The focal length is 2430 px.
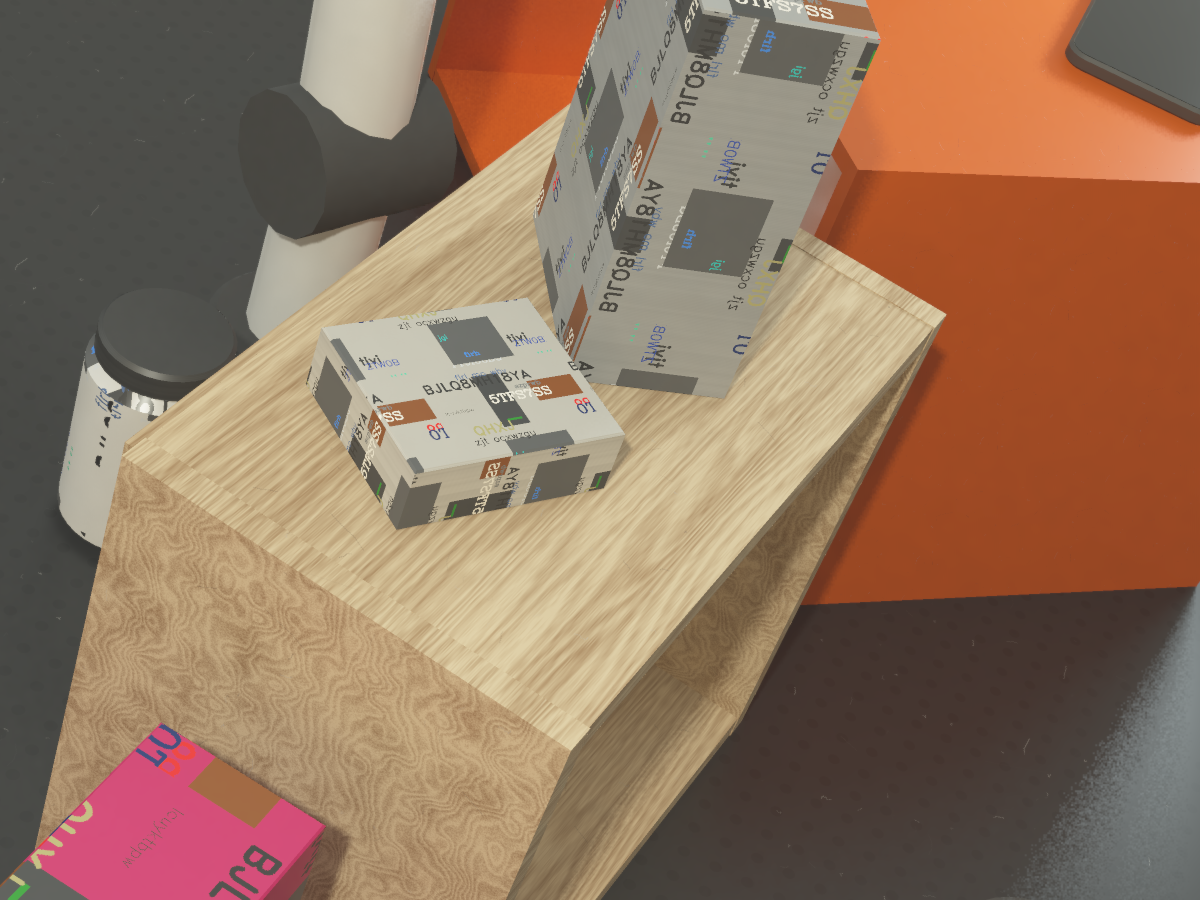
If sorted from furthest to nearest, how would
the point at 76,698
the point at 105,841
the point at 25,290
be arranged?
the point at 25,290 > the point at 76,698 > the point at 105,841

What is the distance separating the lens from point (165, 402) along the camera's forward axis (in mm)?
1034

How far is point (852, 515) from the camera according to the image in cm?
116.3

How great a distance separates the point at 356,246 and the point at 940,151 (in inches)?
11.06

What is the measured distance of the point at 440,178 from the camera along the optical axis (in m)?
1.124

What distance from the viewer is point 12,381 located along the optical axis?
3.793 ft

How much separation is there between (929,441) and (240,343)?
1.091ft

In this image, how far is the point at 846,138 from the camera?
101.1 centimetres

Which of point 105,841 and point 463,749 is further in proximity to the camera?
point 463,749

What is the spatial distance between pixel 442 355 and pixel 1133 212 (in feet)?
1.271

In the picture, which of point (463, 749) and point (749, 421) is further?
point (749, 421)

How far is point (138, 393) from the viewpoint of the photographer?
1029 mm

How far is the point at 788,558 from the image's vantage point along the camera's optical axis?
1055 millimetres

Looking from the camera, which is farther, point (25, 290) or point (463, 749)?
point (25, 290)

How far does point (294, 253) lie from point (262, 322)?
0.050 metres

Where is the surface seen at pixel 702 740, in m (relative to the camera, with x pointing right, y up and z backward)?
(0.046, -0.132, -1.100)

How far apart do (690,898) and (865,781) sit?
123 millimetres

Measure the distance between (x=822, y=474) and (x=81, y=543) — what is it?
1.104 feet

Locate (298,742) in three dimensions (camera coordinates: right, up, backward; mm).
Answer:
(-100, -97, -806)

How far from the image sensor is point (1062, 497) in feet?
3.956

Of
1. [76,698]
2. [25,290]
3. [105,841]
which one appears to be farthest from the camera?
[25,290]

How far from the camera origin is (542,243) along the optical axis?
91.9cm

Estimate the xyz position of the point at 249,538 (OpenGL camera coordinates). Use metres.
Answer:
(-0.111, -0.028, -0.769)
